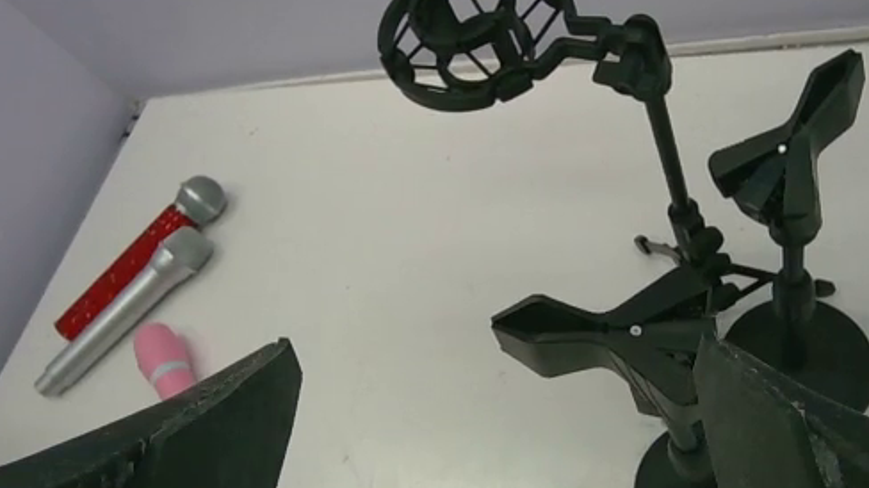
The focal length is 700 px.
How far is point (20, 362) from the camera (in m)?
0.807
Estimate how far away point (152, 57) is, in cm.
91.5
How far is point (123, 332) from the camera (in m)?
0.758
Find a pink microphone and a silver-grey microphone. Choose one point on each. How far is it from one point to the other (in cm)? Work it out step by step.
Pink microphone: pixel (161, 351), depth ≈ 68.6 cm
Silver-grey microphone: pixel (186, 250), depth ≈ 74.7 cm
Difference across the image ≈ 10.1 cm
Depth difference = 74.7 − 68.6 = 6.1 cm
Straight-line distance = √(difference across the image² + depth difference²) = √(10.1² + 6.1²) = 11.8 cm
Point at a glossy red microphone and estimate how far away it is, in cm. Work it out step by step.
Location: (202, 200)
Opposite edges: (64, 336), (216, 184)
Size in pixels = √((216 − 64)² + (336 − 184)²) = 215 px
True size ≈ 23.0 cm
Depth = focal length × true size / size in pixels = 700 × 23.0 / 215 = 74.9 cm
